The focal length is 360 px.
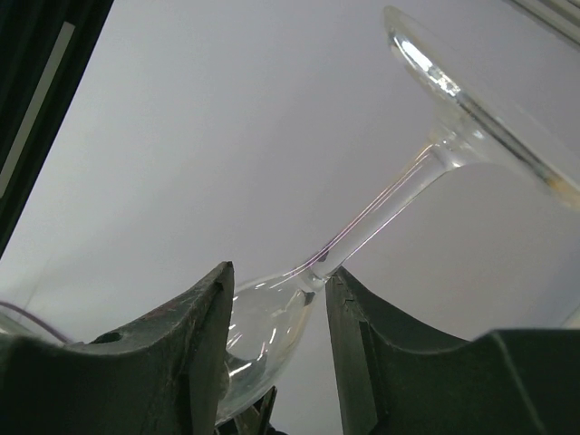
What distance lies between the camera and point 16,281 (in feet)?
2.430

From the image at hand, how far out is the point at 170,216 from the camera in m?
0.668

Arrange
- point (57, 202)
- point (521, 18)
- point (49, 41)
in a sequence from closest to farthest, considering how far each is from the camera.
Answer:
point (521, 18) < point (57, 202) < point (49, 41)

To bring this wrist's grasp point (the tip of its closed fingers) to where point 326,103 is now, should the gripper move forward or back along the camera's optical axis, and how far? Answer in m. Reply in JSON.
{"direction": "forward", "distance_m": 0.444}

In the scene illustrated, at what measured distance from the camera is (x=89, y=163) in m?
0.665

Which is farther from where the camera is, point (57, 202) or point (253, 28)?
point (57, 202)

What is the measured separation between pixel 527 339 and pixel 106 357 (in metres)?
0.047

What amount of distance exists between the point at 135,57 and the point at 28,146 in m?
1.949

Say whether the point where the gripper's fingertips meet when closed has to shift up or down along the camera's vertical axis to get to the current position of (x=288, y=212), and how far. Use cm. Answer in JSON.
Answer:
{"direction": "up", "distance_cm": 3.5}

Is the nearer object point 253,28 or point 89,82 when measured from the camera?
point 253,28

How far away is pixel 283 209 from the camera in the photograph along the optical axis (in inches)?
25.27

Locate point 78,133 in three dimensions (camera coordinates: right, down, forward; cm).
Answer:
(-39.4, -16.2, 65.5)

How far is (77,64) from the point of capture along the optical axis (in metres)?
1.920

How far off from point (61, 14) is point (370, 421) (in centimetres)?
238.1

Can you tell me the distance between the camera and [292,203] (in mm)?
638

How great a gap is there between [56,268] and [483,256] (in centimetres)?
83.0

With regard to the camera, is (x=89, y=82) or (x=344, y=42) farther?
(x=89, y=82)

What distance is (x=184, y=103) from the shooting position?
0.620m

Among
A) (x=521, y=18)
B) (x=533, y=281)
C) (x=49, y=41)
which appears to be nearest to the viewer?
(x=521, y=18)

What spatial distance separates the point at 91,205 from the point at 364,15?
0.597m

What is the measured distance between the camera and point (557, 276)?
2.023 ft

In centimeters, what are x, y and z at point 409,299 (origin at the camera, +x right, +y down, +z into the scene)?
(22.1, 14.7, 65.7)

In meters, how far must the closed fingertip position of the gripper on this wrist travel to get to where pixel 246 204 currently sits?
0.506

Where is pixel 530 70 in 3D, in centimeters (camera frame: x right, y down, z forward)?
(38.0, -23.7, 55.4)

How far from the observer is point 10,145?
1.994m

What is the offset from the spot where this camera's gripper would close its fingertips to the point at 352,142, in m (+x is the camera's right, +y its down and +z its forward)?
(0.111, -0.153, 0.456)

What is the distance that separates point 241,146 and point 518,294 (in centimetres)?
56.2
